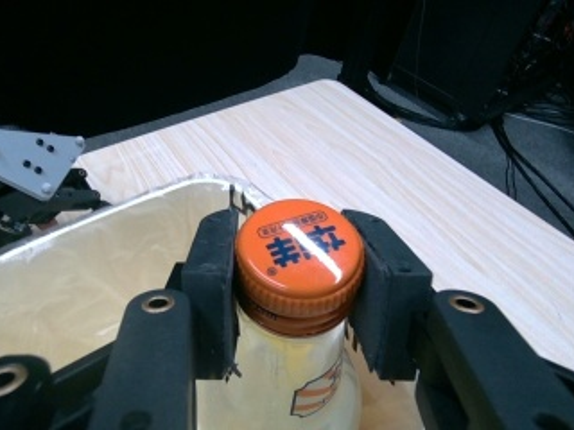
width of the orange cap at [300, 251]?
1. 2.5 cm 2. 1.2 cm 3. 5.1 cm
1. 2.5 cm
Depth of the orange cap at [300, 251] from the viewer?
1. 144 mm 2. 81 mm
2. 81 mm
